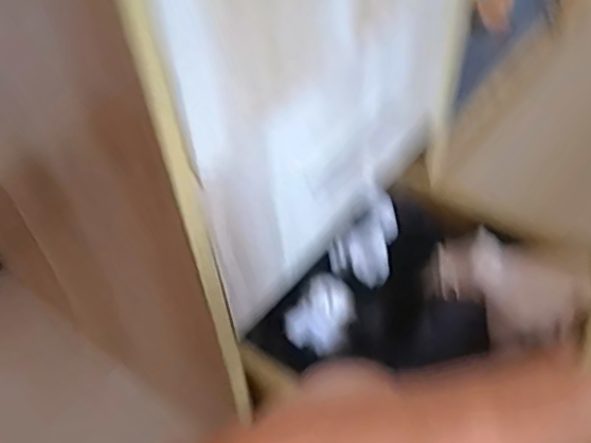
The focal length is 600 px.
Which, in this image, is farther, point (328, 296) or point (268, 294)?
point (328, 296)

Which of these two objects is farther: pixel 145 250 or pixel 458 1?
pixel 145 250

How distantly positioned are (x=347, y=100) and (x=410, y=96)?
0.410 ft

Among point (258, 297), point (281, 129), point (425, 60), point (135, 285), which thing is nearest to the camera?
point (281, 129)

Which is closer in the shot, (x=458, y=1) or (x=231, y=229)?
(x=231, y=229)

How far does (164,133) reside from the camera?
367 mm

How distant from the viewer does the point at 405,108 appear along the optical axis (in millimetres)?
619

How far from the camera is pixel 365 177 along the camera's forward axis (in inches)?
24.03

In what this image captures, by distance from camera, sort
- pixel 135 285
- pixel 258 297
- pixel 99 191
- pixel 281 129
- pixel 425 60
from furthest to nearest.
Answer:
pixel 135 285
pixel 99 191
pixel 425 60
pixel 258 297
pixel 281 129

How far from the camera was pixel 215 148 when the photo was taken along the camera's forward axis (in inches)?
15.90

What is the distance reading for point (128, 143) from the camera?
0.67 metres

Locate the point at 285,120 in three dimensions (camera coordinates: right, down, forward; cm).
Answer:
(-0.8, -7.6, 45.4)

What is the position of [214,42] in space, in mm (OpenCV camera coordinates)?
(-48, -105, 356)

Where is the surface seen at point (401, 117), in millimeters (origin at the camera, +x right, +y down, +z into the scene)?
(109, -107, 621)

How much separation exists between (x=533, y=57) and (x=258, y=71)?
87.3cm

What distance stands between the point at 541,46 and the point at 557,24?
6.9 centimetres

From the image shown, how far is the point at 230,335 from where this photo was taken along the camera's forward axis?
1.696 feet

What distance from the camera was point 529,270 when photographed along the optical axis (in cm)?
66.2

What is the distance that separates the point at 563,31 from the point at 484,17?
438 mm

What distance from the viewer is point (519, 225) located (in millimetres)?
779

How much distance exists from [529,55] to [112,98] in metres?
0.81

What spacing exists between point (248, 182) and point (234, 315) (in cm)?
13.1

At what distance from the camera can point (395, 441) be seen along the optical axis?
0.877 feet
